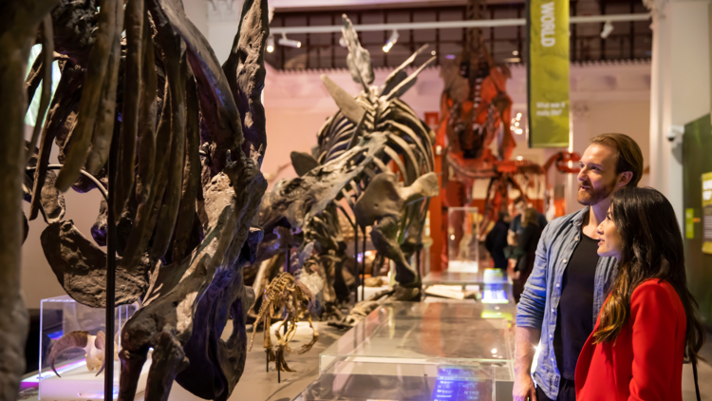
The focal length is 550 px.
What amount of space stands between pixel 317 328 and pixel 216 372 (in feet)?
11.1

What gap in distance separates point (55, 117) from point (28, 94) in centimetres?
10

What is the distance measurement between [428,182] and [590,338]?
414 cm

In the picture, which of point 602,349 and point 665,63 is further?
point 665,63

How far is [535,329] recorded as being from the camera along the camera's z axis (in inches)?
96.4

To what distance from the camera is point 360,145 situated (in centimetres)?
548

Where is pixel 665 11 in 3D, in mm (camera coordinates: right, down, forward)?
(4608, -2801, 8250)

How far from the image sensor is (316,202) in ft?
13.0

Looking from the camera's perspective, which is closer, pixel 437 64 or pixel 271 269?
pixel 271 269

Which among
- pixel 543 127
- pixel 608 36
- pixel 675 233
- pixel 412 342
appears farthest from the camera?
pixel 608 36

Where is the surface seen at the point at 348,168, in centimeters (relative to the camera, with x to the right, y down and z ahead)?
(-6, -27, 476)

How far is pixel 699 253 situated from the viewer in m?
7.07

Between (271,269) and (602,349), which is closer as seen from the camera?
(602,349)

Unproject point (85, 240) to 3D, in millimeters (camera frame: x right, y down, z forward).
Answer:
(-993, 148, 2041)

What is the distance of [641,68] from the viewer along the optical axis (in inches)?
616

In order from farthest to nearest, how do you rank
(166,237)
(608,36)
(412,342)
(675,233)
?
1. (608,36)
2. (412,342)
3. (675,233)
4. (166,237)

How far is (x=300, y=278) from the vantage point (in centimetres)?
448

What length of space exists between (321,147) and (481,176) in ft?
21.2

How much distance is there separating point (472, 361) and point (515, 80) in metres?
14.1

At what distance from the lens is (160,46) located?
1612mm

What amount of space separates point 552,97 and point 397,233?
2.96m

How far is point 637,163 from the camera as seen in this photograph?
89.7 inches

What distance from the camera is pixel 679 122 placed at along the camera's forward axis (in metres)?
7.81
